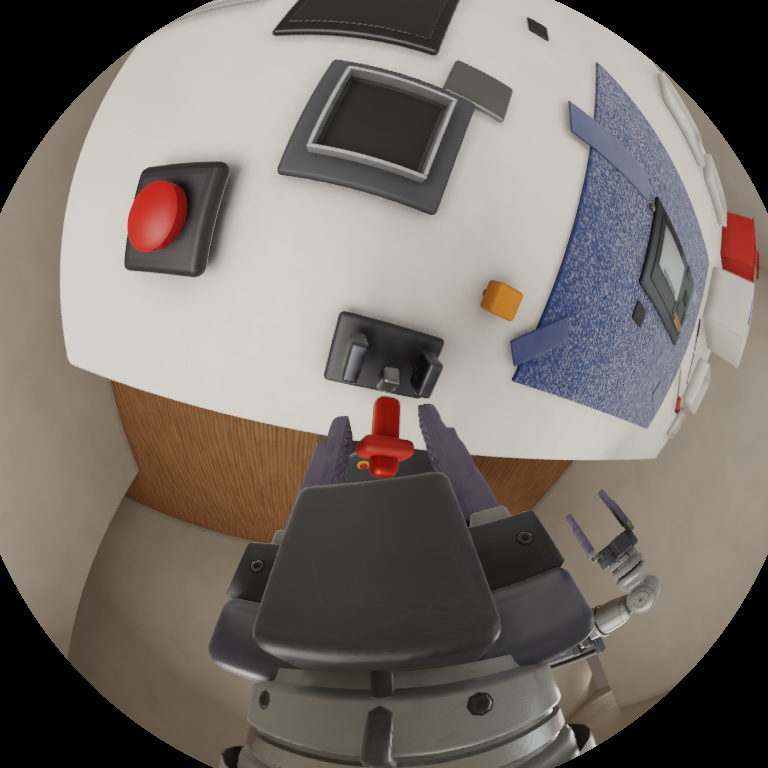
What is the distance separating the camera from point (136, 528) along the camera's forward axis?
112.1 cm

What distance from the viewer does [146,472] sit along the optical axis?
3.787 ft

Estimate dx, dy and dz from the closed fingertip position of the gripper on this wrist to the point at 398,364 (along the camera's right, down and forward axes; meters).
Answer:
(0.011, -0.041, 0.040)

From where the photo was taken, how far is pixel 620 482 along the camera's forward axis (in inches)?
47.97

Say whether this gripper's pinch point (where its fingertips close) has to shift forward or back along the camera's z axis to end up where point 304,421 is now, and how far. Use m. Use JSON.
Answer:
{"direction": "forward", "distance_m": 0.069}

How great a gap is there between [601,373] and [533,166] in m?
0.278

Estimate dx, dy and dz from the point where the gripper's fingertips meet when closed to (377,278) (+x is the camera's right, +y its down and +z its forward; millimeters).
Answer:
(-5, -106, 16)

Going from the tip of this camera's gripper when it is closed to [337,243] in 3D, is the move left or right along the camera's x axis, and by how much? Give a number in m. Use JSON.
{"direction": "left", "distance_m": 0.035}

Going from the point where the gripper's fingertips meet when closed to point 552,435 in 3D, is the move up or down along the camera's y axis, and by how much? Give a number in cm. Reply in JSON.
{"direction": "down", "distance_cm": 5.1}

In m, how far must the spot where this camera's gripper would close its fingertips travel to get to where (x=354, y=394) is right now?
0.070

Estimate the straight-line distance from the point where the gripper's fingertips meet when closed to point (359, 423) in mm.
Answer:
84

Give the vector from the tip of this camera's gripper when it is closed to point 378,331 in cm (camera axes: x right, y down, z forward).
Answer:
(-0.5, -6.5, 2.4)

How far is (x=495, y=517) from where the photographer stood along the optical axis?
0.064 meters

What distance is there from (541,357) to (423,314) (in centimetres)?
14.2

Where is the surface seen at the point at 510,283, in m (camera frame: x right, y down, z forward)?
(0.114, -0.091, 0.197)

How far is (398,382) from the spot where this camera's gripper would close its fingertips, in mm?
29

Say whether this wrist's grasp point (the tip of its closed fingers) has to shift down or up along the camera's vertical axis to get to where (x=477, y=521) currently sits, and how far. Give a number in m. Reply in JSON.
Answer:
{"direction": "down", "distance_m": 0.017}

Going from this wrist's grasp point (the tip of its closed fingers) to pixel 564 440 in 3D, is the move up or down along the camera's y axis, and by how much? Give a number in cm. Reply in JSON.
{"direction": "down", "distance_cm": 6.5}

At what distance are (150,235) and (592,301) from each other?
1.337ft

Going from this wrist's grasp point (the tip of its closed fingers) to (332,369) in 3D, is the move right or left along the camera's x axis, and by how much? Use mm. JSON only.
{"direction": "left", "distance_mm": 42}
